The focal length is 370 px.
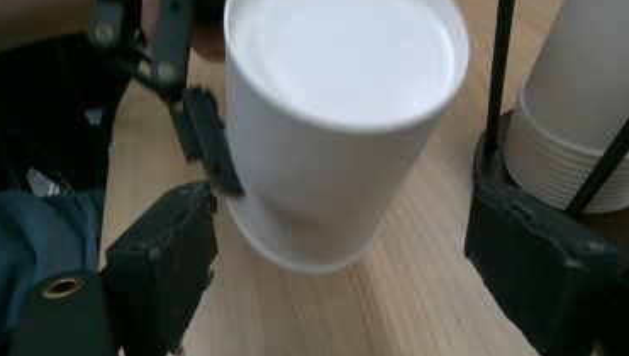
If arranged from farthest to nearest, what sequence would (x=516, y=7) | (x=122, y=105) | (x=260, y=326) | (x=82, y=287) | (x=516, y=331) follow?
(x=122, y=105)
(x=516, y=7)
(x=260, y=326)
(x=516, y=331)
(x=82, y=287)

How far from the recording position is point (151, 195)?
0.300m

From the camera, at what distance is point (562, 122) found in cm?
16.8

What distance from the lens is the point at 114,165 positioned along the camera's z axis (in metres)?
0.335

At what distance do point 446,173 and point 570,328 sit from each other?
7.47 inches

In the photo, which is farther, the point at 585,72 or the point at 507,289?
the point at 585,72

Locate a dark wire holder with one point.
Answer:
(497, 82)

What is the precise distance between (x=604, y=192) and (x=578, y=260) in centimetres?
15.6

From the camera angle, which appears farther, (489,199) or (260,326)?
(260,326)

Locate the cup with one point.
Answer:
(334, 114)

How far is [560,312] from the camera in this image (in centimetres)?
6.4

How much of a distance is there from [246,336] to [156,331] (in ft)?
0.528

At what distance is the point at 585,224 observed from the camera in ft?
0.641

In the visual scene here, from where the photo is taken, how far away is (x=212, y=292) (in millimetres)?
237

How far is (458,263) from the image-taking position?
8.30 inches

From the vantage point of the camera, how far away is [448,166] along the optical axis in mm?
250

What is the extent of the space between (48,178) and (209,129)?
5.193 ft

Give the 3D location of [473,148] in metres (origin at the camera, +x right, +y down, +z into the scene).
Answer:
(0.110, -0.020, 0.254)

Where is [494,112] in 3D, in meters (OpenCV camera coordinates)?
(0.103, -0.037, 0.212)
